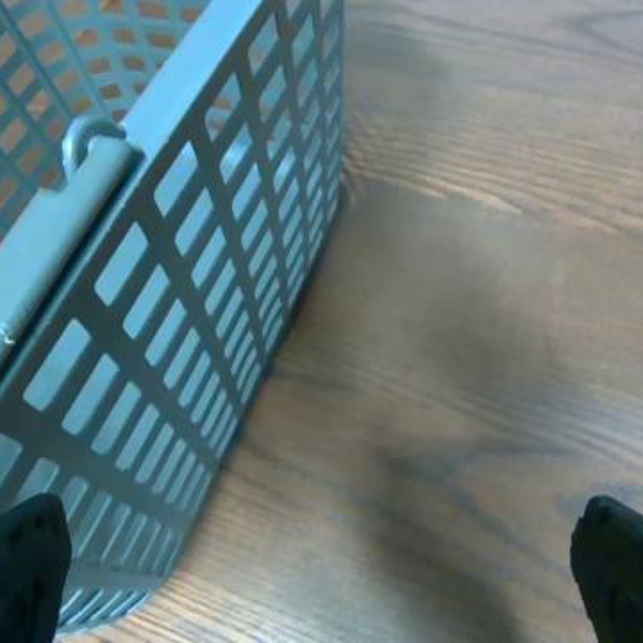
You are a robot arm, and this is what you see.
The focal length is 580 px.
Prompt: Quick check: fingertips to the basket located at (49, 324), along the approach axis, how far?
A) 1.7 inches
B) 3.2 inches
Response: A) 1.7 inches

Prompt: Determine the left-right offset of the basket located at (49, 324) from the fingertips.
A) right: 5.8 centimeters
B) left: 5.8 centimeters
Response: B) left: 5.8 centimeters

